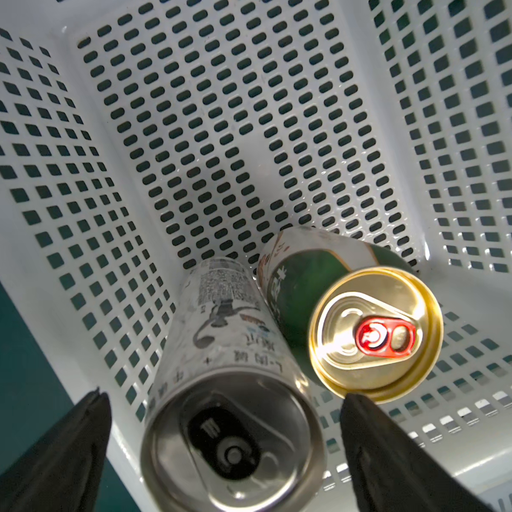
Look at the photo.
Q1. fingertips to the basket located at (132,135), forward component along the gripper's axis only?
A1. 15.4 centimetres.

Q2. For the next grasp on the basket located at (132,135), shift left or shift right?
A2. Left.

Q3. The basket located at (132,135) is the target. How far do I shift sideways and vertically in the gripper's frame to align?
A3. Left 6.7 centimetres, up 6.3 centimetres.

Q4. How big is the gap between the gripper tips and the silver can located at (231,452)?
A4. 1.5 centimetres.

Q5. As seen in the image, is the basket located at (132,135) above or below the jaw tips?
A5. Above.

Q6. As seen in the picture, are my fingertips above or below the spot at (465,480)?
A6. Above.

